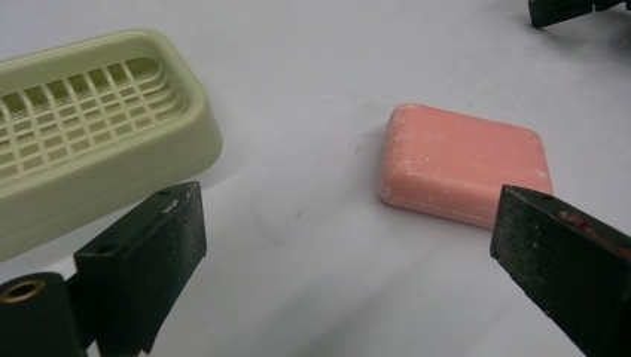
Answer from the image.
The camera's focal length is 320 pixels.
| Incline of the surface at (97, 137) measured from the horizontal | 6 deg |
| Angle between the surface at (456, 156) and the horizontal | 2 deg |
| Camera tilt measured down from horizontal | 56 deg |
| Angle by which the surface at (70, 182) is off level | 82 deg |
